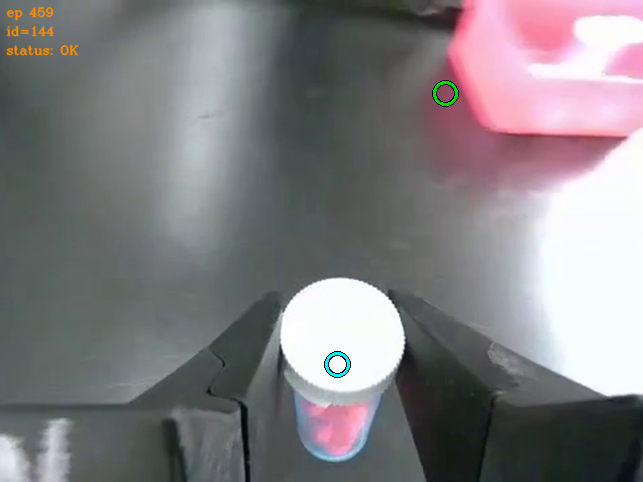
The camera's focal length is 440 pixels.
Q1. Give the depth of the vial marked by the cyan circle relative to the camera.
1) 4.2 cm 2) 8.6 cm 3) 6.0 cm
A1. 2)

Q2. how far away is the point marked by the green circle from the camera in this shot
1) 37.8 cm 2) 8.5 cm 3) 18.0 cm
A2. 1)

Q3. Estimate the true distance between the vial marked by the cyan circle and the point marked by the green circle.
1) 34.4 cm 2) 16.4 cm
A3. 1)

